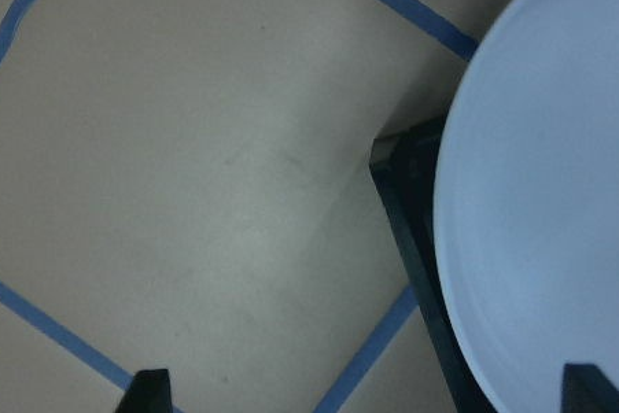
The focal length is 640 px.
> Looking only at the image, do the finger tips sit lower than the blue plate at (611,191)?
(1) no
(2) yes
2
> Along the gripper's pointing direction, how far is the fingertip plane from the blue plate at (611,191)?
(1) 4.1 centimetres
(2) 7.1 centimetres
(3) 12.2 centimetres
3
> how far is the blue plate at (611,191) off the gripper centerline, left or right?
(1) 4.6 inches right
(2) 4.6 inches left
1
